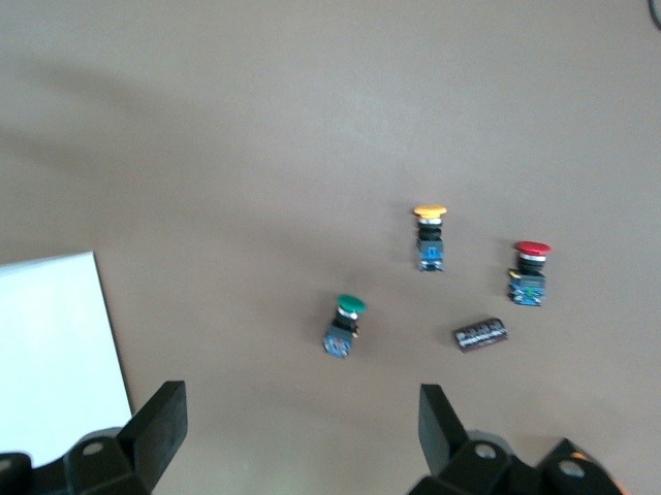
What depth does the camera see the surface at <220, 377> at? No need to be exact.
The depth is 59 centimeters.

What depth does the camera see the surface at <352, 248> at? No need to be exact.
The depth is 54 centimeters.

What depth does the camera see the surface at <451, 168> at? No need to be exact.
The depth is 51 centimeters.

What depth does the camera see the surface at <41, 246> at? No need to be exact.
The depth is 57 centimeters.

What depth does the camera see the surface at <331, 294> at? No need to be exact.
The depth is 55 centimeters.

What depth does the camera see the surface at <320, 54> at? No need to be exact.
The depth is 50 centimeters.

